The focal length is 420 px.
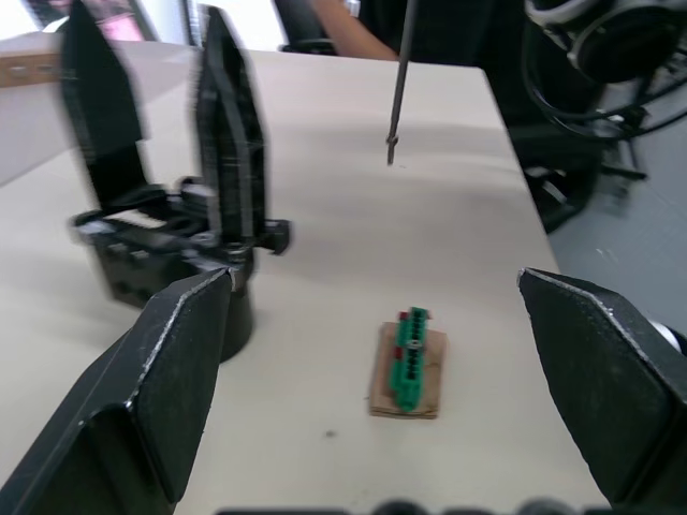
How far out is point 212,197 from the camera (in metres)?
0.143

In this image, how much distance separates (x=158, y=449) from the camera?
62mm

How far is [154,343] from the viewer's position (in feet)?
0.213

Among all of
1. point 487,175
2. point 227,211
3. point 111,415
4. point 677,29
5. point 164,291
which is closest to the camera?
point 111,415

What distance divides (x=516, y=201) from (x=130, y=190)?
264 millimetres

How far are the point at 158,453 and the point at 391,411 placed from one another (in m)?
0.123

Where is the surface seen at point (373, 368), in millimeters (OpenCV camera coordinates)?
(15, 51, 190)

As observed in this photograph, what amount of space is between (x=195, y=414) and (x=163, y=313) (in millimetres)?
20

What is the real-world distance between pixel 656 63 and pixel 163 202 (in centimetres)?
32.1

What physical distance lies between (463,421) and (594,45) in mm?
269

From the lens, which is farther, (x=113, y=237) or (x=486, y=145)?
(x=486, y=145)

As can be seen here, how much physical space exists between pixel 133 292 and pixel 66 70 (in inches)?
3.09

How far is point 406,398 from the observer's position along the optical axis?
16.8cm

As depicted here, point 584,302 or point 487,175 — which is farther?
point 487,175

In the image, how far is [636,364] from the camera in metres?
0.062

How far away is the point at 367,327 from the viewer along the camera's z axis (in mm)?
209

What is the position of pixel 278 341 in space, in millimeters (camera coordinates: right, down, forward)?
(-29, 41, 201)

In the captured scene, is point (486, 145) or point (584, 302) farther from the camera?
point (486, 145)

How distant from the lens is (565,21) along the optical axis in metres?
0.282

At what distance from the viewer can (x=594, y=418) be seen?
2.81 inches

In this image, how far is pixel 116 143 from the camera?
0.518 ft

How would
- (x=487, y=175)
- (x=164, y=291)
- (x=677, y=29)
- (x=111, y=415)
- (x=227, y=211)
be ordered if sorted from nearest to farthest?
(x=111, y=415), (x=164, y=291), (x=227, y=211), (x=677, y=29), (x=487, y=175)

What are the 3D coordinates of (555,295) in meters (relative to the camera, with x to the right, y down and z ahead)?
(0.044, 0.008, 0.085)
